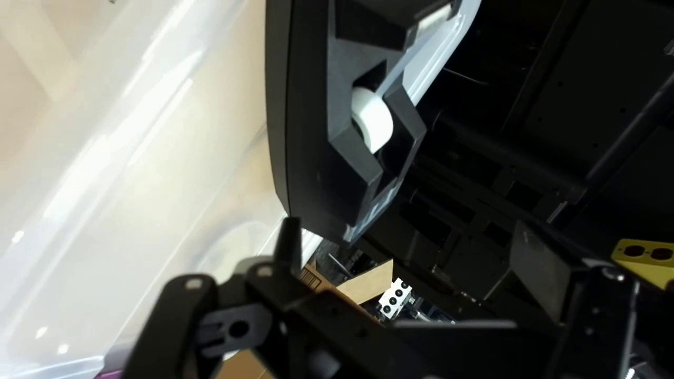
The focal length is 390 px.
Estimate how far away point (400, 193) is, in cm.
102.3
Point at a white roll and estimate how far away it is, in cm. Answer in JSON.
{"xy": [372, 120], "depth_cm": 19.5}
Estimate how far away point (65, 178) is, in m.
0.137
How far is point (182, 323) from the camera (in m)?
0.090
